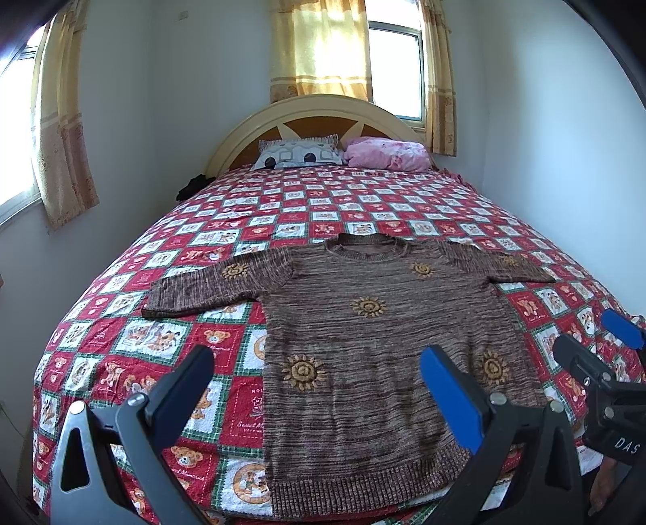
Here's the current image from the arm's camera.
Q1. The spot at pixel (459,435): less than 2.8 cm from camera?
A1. no

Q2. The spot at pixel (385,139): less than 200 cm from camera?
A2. yes

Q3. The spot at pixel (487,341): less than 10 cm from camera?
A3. no

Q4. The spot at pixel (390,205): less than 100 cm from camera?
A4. yes

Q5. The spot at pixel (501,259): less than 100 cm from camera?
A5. yes

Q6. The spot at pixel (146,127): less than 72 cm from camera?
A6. no

